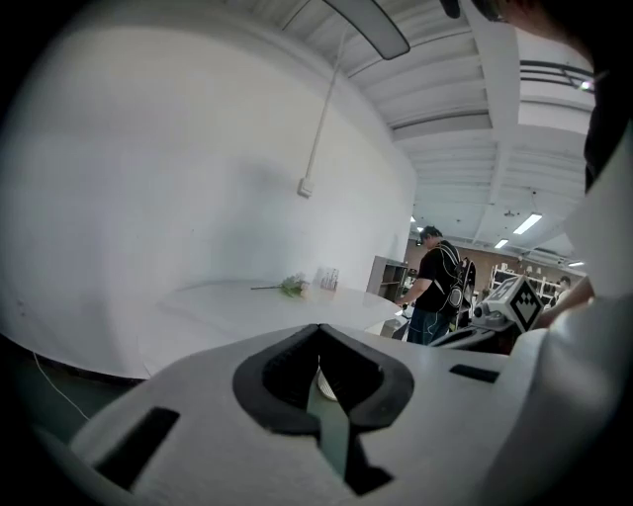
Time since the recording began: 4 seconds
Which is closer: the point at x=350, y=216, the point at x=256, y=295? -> point at x=256, y=295
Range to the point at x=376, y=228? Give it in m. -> 1.51
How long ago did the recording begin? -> 4 seconds ago
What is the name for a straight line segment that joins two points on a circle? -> It is called a chord.
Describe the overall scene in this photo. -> A wide fisheye view shows a gripper with dark jaws in front of a pale surface and a large blank wall, with a green sprig lying further back. To the right, a person with gear strapped on their back works in a bright room with shelving and ceiling lights. Part of another person is visible at the right edge, near a box-like item with a black-and-white marker.
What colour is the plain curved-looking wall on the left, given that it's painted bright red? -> White
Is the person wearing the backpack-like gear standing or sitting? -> Standing up
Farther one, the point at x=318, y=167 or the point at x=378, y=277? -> point at x=378, y=277
